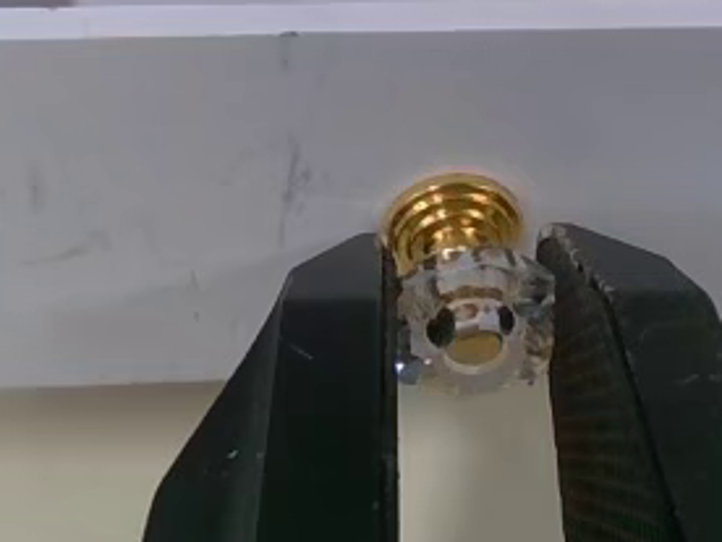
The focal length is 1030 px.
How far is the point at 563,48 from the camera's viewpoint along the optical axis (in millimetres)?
84

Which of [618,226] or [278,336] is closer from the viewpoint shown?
[278,336]

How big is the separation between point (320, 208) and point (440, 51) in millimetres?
20

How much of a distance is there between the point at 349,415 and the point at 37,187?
0.04 metres

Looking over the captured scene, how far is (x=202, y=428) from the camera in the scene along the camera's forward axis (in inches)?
2.99

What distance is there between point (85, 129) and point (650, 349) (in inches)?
1.95

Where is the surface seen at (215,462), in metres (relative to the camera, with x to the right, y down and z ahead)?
(-0.010, 0.013, 0.070)

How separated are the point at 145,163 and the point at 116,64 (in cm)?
1.1

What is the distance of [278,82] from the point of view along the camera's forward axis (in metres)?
0.09

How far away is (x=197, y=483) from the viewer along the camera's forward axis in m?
0.07

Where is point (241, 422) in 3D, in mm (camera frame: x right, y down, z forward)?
(-8, 10, 73)

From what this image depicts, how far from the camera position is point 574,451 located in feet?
0.28

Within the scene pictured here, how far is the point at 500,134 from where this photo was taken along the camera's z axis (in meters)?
0.09

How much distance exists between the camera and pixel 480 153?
9.2 cm

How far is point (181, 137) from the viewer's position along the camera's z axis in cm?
9.0

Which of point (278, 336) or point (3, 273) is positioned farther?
point (3, 273)

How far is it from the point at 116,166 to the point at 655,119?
48 mm

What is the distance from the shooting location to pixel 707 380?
0.07 metres

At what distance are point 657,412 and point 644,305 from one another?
14mm

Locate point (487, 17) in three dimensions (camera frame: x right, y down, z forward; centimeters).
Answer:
(1.0, -2.1, 8.4)
